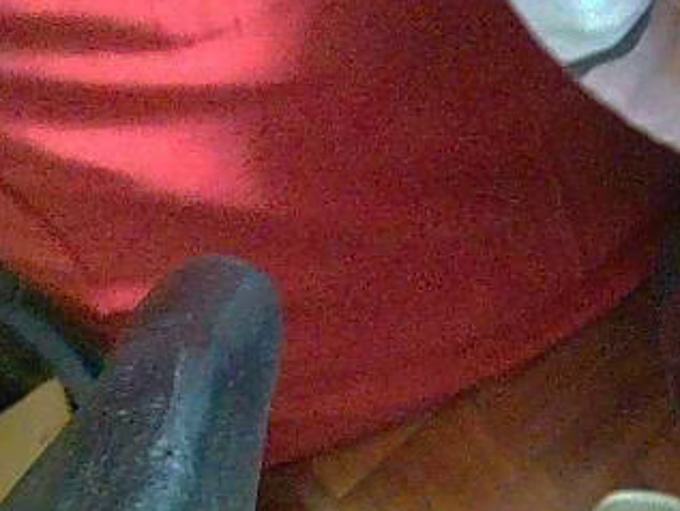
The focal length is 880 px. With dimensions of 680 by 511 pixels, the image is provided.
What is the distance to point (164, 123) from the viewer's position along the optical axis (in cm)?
33.1

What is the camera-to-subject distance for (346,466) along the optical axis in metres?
0.64

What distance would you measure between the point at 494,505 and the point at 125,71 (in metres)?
0.43

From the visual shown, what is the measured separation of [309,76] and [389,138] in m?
0.06

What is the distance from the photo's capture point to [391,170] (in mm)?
413

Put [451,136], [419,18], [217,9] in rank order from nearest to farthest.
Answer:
[217,9]
[419,18]
[451,136]

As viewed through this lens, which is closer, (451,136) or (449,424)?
(451,136)

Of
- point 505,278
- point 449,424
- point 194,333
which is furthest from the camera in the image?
point 449,424

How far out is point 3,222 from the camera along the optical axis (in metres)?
0.37

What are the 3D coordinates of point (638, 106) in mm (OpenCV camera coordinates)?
(120, -61, 340)

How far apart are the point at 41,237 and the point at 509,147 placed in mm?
232

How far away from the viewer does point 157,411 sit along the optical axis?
6.9 centimetres

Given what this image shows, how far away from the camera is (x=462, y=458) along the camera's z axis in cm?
62.8

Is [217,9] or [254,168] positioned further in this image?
[254,168]

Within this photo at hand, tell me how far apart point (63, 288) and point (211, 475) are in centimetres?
35.9

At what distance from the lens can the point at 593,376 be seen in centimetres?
63.3

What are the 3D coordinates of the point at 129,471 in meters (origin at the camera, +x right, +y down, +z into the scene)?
(-0.015, 0.016, 0.064)

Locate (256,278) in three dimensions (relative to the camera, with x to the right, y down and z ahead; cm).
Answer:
(-0.9, 0.2, 9.6)

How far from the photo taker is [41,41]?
27.9cm

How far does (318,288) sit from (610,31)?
210mm

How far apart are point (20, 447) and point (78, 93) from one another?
268 mm

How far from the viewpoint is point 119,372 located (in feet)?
0.24

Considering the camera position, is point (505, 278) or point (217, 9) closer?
point (217, 9)
